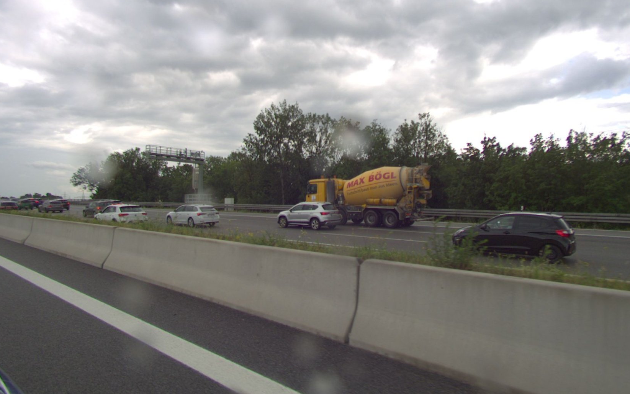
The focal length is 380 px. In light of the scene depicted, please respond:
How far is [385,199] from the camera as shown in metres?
23.6

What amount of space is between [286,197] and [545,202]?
42.6 metres

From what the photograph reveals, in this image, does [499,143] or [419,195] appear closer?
[419,195]

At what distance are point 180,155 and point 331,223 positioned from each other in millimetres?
36161

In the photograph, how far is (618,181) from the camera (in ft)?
155

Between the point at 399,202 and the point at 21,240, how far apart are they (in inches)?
718

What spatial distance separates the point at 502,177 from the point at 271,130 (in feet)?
124

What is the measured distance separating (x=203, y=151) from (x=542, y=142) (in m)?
46.4

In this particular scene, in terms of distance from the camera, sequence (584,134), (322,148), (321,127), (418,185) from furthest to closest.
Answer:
(321,127) > (322,148) > (584,134) > (418,185)

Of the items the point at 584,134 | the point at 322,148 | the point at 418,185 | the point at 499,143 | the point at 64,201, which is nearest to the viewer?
the point at 418,185

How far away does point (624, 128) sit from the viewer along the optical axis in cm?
5545

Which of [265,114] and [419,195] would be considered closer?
[419,195]

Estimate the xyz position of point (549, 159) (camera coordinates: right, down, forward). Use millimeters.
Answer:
(30470, -4721, 50665)

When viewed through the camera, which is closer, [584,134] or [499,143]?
[584,134]

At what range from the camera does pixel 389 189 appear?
77.1 ft

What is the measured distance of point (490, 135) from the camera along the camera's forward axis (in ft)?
203

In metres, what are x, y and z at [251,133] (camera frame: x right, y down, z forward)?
(-11.75, -11.28, 69.98)

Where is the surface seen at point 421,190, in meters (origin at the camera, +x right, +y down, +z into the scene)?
(6.29, -0.37, 22.82)

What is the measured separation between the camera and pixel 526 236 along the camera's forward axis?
40.1 feet

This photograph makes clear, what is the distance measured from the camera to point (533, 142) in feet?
178

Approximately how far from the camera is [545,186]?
5120cm

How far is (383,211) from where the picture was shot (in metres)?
23.7

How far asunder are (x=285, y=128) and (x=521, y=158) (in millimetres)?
37527
